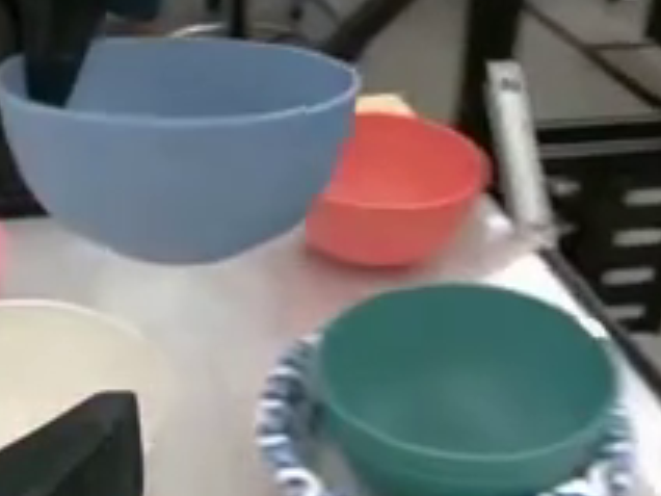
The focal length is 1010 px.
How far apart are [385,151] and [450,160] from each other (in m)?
0.06

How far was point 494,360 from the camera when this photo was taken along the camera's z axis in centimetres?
55.7

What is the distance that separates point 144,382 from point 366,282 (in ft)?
0.83

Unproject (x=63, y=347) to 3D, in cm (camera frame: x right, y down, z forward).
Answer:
(-14.4, 5.4, 54.3)

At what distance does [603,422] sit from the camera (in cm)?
46.8

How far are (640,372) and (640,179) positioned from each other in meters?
0.32

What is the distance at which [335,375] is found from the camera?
20.56 inches

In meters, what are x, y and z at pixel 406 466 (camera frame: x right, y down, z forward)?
(0.035, 0.100, 0.461)

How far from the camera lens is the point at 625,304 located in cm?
100.4

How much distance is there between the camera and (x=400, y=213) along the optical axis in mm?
692

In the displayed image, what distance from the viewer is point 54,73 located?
465mm

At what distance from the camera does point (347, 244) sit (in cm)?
72.0

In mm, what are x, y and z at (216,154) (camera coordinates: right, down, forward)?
(-45, -36, 397)

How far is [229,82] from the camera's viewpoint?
50.8cm

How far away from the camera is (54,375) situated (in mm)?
544
